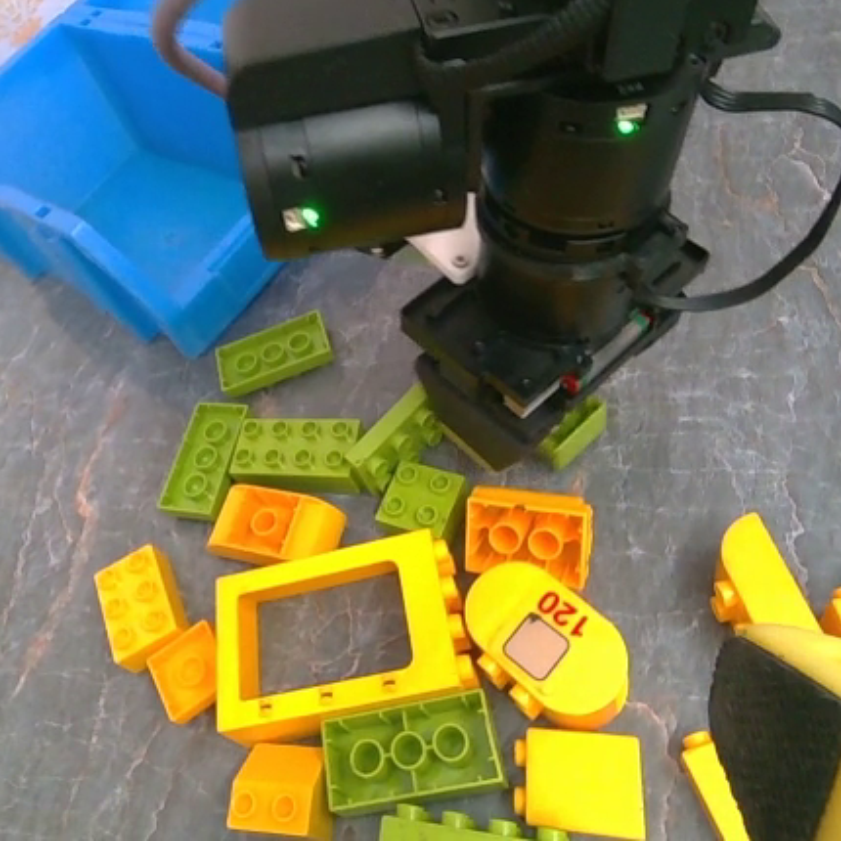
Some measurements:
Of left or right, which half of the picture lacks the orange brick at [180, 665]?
right
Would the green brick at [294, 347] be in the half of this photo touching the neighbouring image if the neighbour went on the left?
yes
